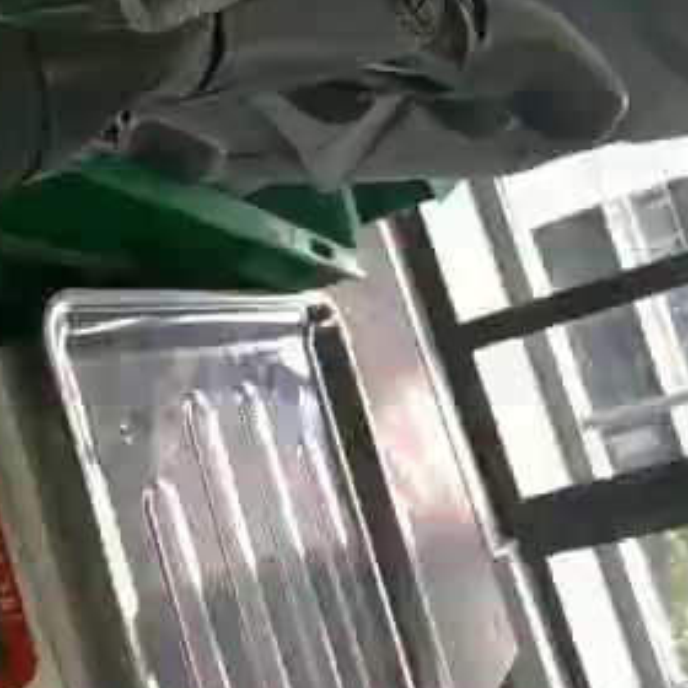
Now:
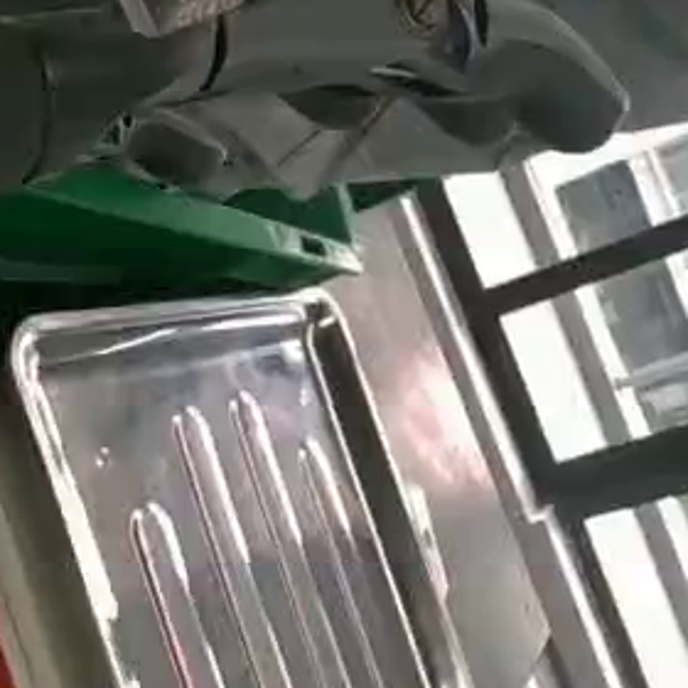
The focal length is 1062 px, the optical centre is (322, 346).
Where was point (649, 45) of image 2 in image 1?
[658, 61]
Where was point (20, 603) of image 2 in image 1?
[41, 562]
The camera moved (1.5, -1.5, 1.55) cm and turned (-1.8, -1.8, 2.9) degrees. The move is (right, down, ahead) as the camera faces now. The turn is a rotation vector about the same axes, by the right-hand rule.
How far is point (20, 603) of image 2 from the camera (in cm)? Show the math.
Same point in image 1: (41, 562)
Lens distortion: small
With the camera's turn undone = (41, 562) rotated by (1.8, 1.8, -2.9) degrees = (88, 539)
Parallax in x = 88 - 20 = 68 px
Pixels from centre = 88 - 322 = -234 px
Depth = (focal length · move right - pixels from centre · move ahead) / parallax = (1062 · 1.5 - (-234) · 1.55) / 68 = (1593 - (-362.7)) / 68 = 1955.7 / 68 = 28.8 cm
